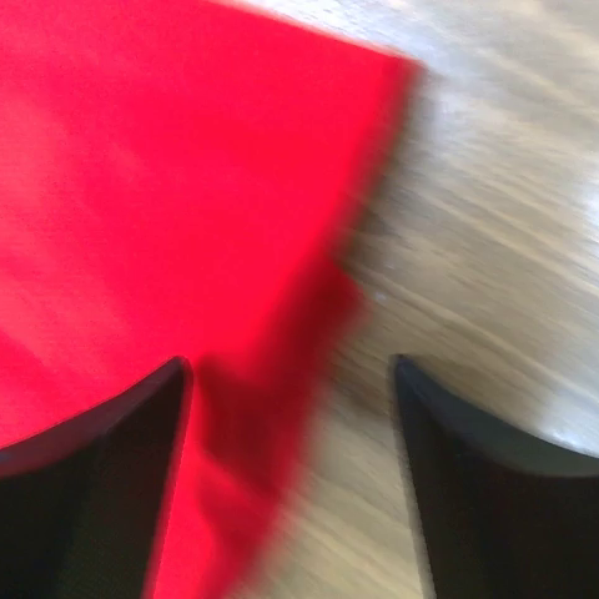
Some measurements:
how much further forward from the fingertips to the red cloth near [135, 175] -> I'd say 64 millimetres.
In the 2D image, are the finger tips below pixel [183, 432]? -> No.
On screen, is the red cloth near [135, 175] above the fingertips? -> Yes.
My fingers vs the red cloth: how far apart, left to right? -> I'd say 54 millimetres to the left.
